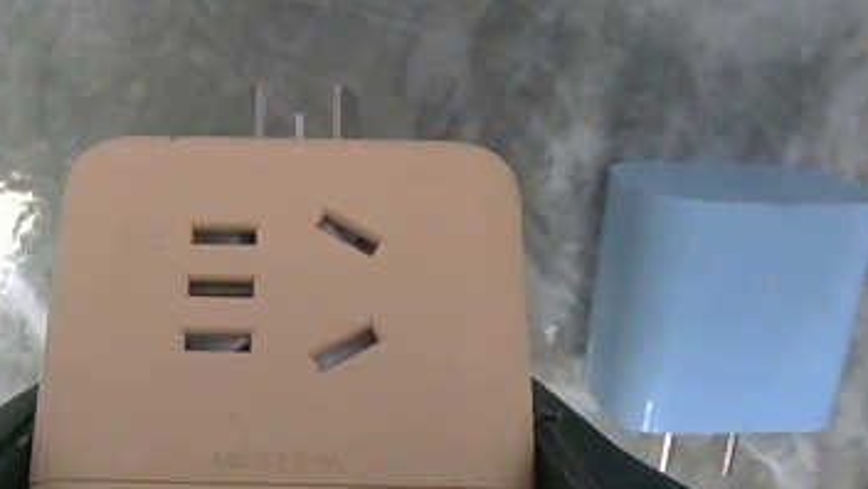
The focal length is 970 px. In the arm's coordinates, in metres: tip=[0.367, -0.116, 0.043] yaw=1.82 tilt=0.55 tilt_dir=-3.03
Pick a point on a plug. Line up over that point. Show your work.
Plug: pixel (284, 428)
Going straight down, the gripper lands at: (292, 390)
Gap right in the image ~ -0.002 m
Gap up in the image ~ 0.016 m, ignoring height (the point only appears below the landing spot because of the viewpoint)
Image right, in the arm's axes = (cos(yaw), sin(yaw)) = (cos(1.82), sin(1.82)) = (-0.247, 0.969)
Image up, in the arm's axes = (-sin(yaw), cos(yaw)) = (-0.969, -0.247)
Move = gap right * image right + gap up * image up = -0.002 * (-0.247, 0.969) + 0.016 * (-0.969, -0.247) = (-0.015, -0.006) m
Target = tip + move = (0.367, -0.116) + (-0.015, -0.006) = (0.352, -0.122) m
Distance to move = sqrt((-0.015)**2 + (-0.006)**2) = 0.016 m
Lined up before the move (within 0.02 m)? 0.016 < 0.02, so yes
